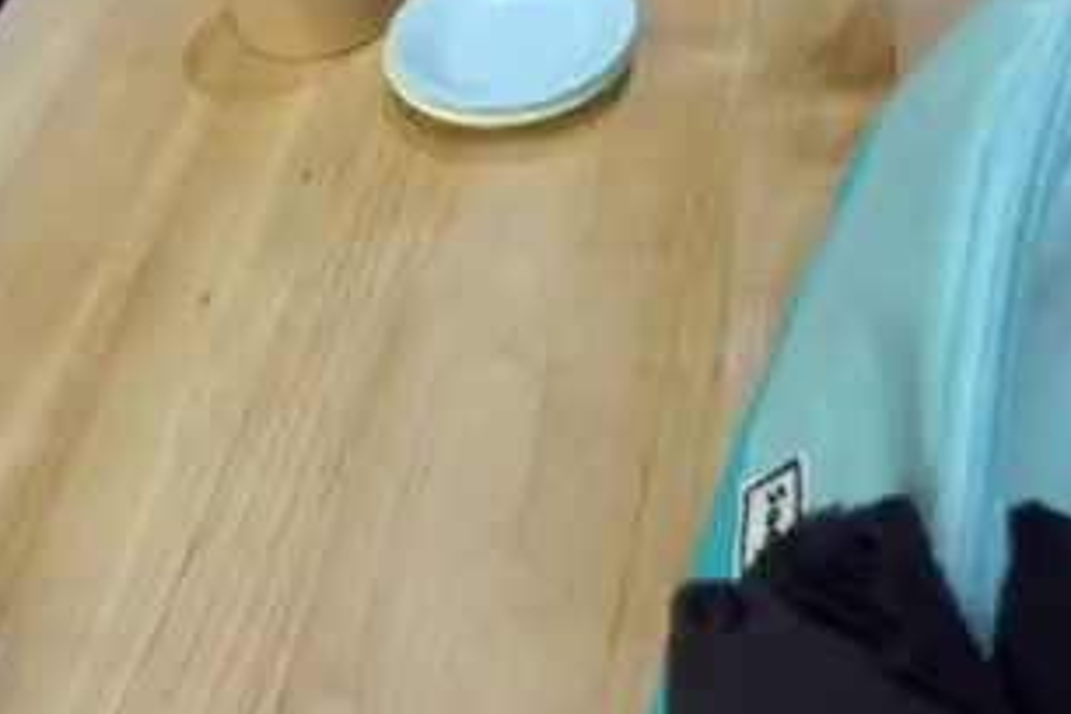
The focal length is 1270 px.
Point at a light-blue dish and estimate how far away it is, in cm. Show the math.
Pixel: (512, 26)
Edges: (390, 33), (631, 33)
Apparent size = 631 − 390 = 241 px
True size ≈ 7.7 cm
Distance = focal length × true size ÷ apparent size = 1270 × 7.7 ÷ 241 = 40.6 cm
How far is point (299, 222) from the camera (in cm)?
37.4
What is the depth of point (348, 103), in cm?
40.6
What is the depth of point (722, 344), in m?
0.33
